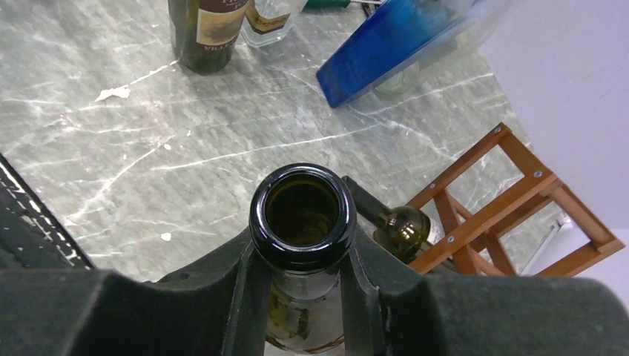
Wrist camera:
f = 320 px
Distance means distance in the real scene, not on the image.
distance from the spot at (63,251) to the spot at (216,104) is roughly 233 mm
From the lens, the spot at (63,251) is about 333 mm away.
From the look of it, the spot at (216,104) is 413 mm from the camera.
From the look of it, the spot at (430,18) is 276 mm from the camera.
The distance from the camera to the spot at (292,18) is 401 mm.
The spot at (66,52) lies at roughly 355 mm from the camera.
